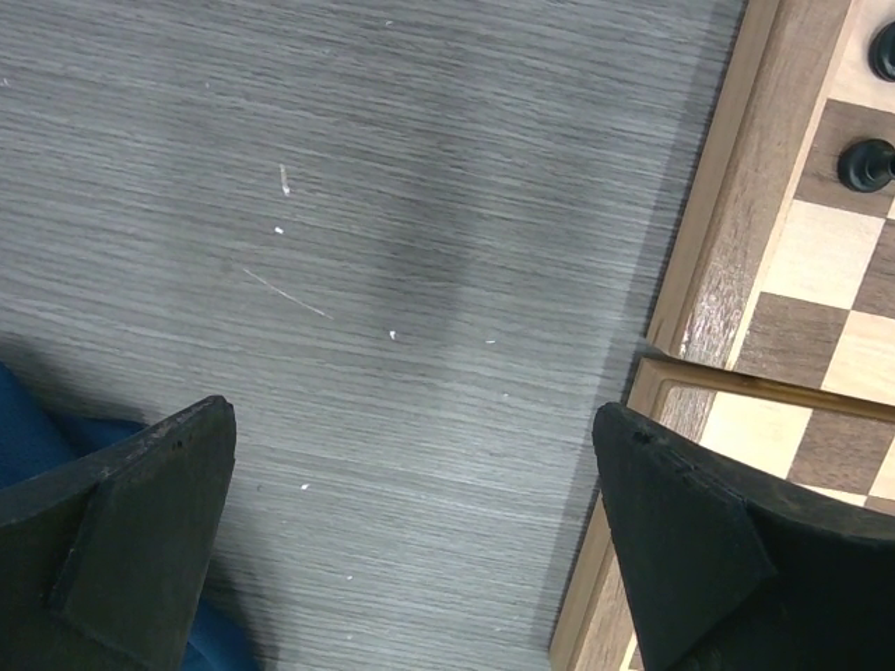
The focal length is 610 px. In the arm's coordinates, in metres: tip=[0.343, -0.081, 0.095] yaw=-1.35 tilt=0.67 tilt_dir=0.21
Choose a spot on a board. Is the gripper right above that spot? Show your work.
Board: pixel (835, 287)
Where the gripper would land: (414, 343)
Offset right in the picture ≈ 0.136 m
Offset up in the picture ≈ 0.025 m
Picture right, in the arm's axes = (cos(yaw), sin(yaw)) = (cos(-1.35), sin(-1.35)) = (0.219, -0.976)
Picture up, in the arm's axes = (-sin(yaw), cos(yaw)) = (0.976, 0.219)
Move = offset right · picture right + offset up · picture up = 0.136 · (0.219, -0.976) + 0.025 · (0.976, 0.219) = (0.054, -0.127) m
New position = tip + move = (0.343, -0.081) + (0.054, -0.127) = (0.397, -0.208) m
Distance to move = √(0.054² + (-0.127)²) = 0.138 m
Lined up (within 0.02 m)? 0.138 ≥ 0.02, so no
